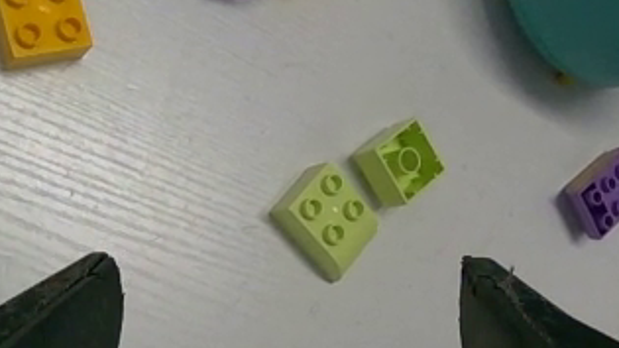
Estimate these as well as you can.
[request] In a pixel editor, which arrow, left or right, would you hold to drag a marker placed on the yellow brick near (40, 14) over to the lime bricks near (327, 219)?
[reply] Right
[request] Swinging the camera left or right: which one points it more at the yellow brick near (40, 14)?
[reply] Left
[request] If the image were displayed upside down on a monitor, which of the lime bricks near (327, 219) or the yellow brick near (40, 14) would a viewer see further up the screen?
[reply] The lime bricks
